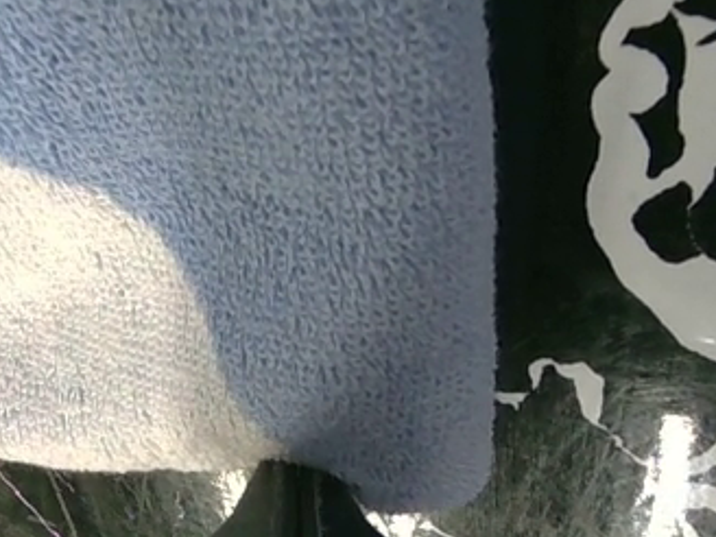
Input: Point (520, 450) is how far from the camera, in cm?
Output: 13.0 cm
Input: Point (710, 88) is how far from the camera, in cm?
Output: 9.4 cm
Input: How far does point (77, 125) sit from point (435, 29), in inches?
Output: 1.7 in
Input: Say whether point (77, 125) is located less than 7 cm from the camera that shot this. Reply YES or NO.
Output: NO
